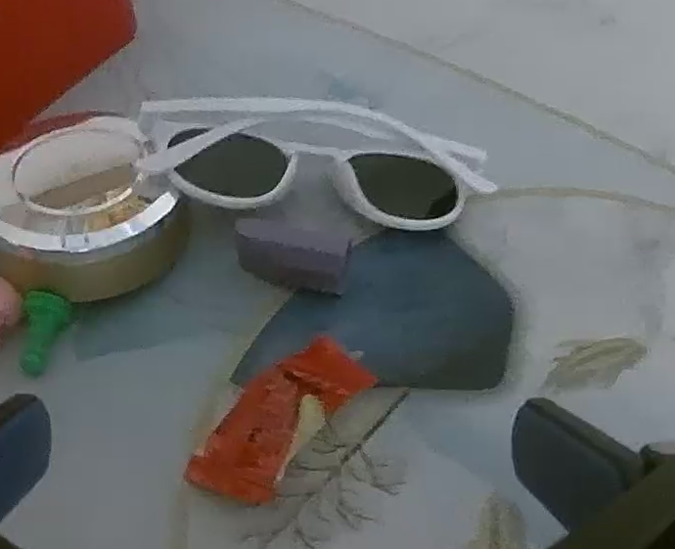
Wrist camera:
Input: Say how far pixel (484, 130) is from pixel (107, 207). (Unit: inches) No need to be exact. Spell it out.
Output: six inches
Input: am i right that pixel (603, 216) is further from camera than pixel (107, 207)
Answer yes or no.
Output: yes
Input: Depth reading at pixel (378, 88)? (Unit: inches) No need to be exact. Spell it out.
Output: twelve inches
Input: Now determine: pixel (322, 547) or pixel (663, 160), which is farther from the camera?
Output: pixel (663, 160)
